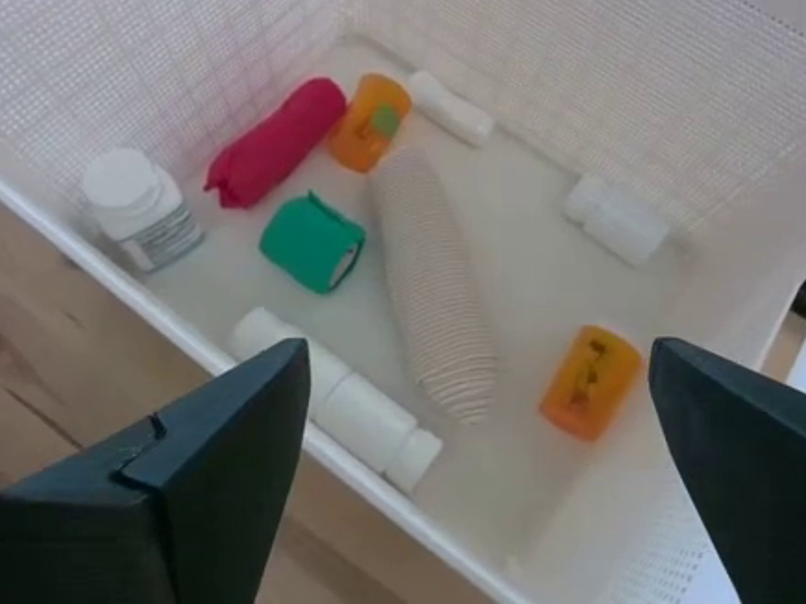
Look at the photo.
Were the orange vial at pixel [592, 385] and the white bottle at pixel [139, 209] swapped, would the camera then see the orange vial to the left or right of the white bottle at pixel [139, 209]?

Left

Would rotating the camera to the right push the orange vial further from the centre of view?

No

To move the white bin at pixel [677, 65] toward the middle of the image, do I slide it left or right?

Left

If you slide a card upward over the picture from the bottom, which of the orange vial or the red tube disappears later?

The red tube

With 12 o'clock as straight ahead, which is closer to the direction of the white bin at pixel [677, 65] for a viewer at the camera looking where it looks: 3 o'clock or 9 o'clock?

3 o'clock

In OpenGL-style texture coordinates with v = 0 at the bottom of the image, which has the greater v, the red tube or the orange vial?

The red tube

